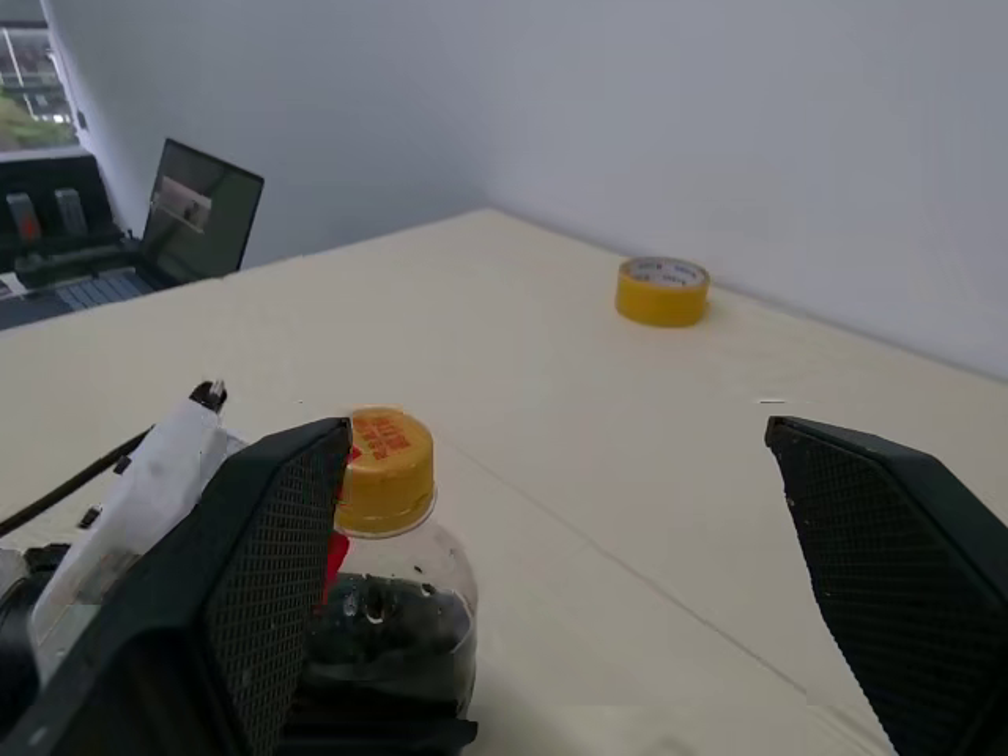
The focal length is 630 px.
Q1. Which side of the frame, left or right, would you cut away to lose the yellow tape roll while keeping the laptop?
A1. Right

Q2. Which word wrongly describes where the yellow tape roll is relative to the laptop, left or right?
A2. Left

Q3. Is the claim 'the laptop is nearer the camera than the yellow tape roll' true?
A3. No

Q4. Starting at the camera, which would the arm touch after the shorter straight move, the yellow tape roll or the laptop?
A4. The yellow tape roll

